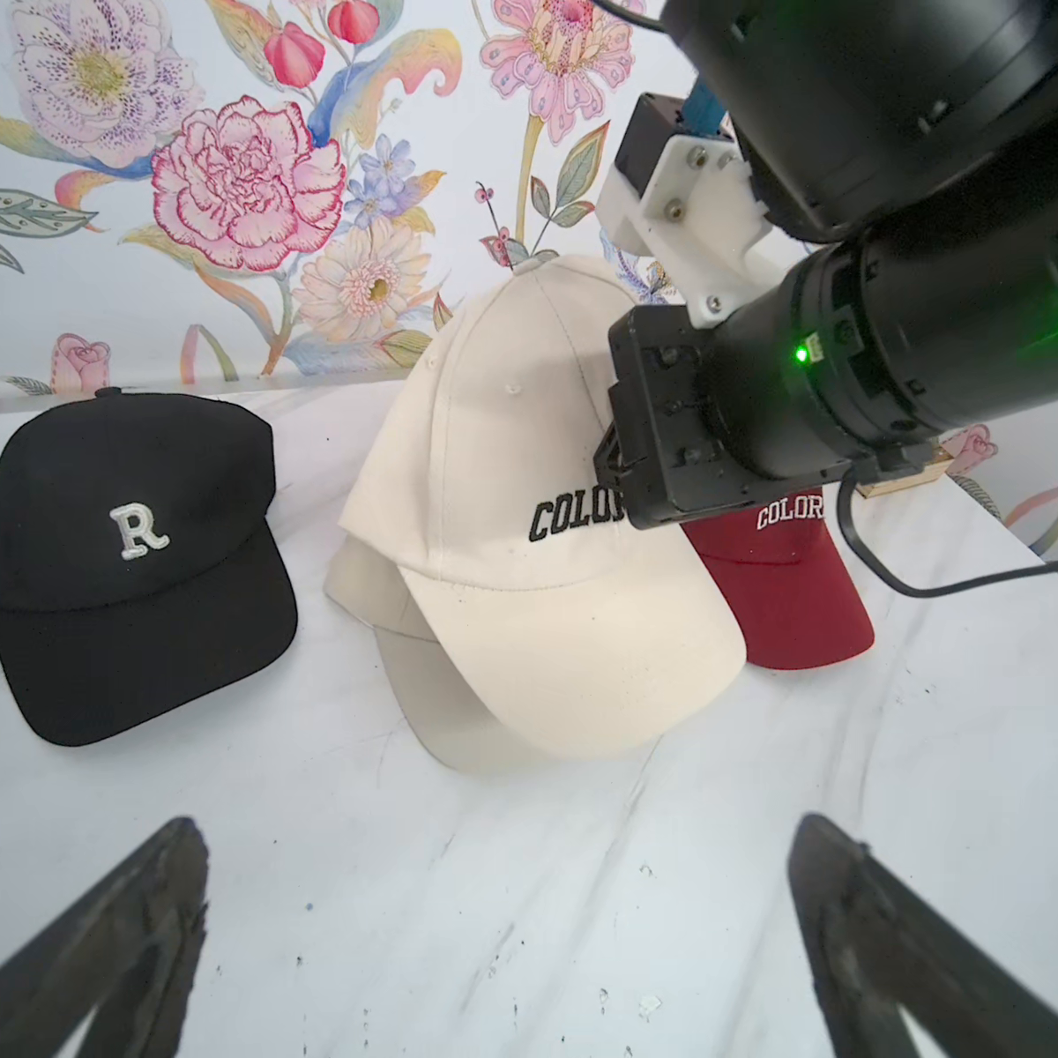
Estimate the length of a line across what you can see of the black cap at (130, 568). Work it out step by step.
True span ≈ 19.7 cm
Opposite edges: (59, 407), (188, 700)
Apparent span = √((188 − 59)² + (700 − 407)²) = 320 px
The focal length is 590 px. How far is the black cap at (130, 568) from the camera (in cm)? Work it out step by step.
Distance from the camera = focal length × true span ÷ apparent span = 590 × 19.7 ÷ 320 = 36.3 cm
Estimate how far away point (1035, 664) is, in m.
0.51
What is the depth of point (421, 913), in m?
0.32
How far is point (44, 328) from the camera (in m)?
0.51
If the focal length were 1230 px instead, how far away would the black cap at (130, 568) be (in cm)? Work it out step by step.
Distance from the camera = focal length × true span ÷ apparent span = 1230 × 19.7 ÷ 320 = 75.7 cm
